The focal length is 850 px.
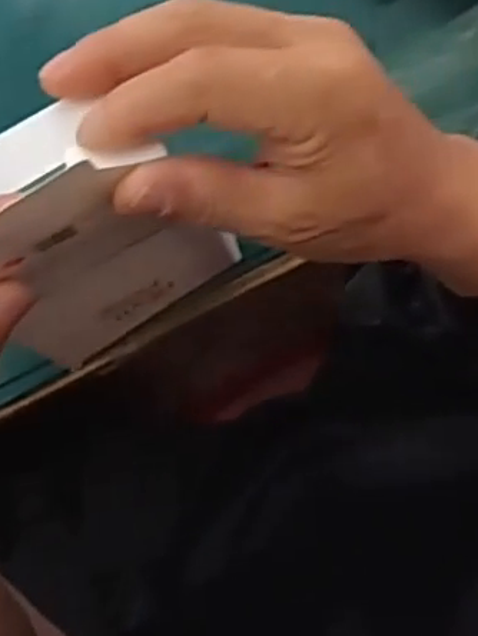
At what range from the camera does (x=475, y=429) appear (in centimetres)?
44.8

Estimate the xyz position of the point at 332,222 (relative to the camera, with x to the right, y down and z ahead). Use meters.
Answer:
(0.030, -0.032, 0.281)

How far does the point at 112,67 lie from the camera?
26.5 cm

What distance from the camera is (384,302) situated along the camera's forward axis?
0.357 m

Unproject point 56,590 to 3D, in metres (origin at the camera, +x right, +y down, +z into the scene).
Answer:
(-0.158, 0.232, 0.753)

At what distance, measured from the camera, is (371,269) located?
369 mm

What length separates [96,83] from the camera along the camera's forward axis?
269mm

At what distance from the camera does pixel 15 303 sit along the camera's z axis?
30.1 cm

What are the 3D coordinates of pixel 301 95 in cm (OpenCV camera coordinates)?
(1.8, -6.7, 24.9)

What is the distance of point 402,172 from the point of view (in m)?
0.279

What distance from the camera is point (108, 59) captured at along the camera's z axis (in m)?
0.265

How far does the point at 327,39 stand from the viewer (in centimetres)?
26.5
